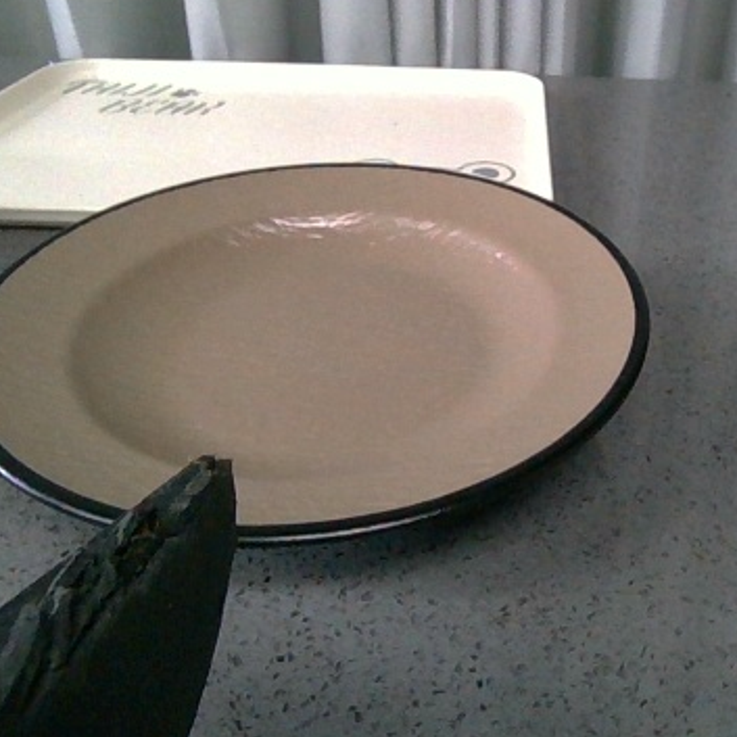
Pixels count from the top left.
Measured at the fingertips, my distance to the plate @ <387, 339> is 8.9 in.
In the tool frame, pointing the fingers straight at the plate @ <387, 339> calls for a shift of 1.9 in left and 4.1 in down.
